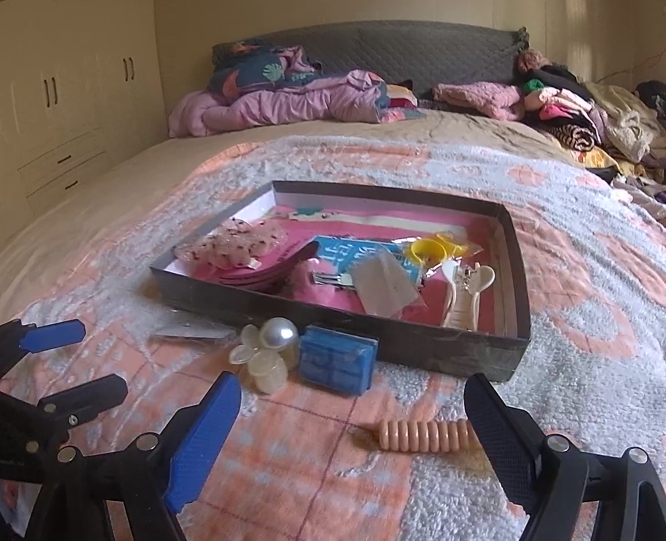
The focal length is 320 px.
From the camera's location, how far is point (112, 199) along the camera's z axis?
26.26 inches

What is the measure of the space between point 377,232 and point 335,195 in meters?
0.085

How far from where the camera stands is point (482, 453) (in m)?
0.138

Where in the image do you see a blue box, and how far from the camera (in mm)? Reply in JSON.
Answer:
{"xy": [337, 360], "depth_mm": 170}

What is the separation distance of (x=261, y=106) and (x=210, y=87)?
0.374 meters

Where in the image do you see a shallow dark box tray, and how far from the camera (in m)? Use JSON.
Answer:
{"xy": [449, 349], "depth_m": 0.173}

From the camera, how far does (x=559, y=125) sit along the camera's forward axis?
1.117m

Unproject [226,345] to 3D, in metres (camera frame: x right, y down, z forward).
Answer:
(-0.080, 0.054, 0.222)

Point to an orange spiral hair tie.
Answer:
(428, 435)

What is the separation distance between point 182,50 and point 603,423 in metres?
3.130

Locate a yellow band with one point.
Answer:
(431,249)

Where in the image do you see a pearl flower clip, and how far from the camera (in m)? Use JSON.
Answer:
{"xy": [268, 349], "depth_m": 0.182}

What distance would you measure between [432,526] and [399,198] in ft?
1.094

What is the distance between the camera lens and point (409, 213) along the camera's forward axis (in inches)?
14.46

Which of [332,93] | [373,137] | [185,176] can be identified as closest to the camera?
[185,176]

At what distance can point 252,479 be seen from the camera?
0.460 ft

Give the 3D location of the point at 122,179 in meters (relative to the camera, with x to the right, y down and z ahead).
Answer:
(-0.693, -0.308, 0.850)

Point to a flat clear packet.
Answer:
(195, 331)

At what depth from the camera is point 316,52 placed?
1.732 meters

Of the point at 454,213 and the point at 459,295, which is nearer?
the point at 459,295

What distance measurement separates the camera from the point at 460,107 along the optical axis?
1423mm

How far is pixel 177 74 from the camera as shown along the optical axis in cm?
216.3
